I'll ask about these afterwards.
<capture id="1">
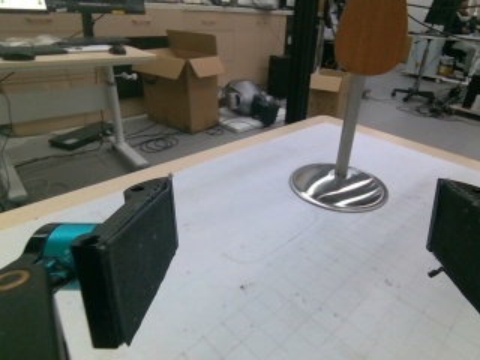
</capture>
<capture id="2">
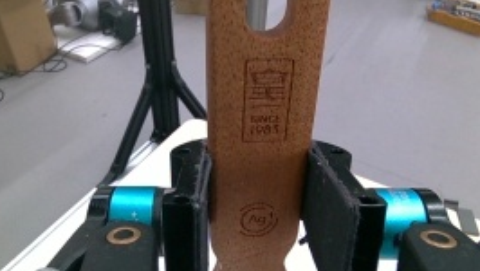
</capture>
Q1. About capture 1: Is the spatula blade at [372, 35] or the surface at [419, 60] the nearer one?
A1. spatula blade at [372, 35]

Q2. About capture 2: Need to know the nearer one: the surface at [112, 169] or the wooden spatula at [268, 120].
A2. wooden spatula at [268, 120]

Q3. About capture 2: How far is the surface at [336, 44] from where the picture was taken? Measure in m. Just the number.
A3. 2.40

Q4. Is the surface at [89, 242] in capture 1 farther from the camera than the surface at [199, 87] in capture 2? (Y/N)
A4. N

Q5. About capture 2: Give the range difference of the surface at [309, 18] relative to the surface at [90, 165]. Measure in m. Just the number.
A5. -1.39

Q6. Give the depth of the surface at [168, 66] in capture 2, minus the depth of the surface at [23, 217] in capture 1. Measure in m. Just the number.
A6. 0.99

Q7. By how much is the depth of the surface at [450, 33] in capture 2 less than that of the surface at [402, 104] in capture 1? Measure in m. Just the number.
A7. 0.85

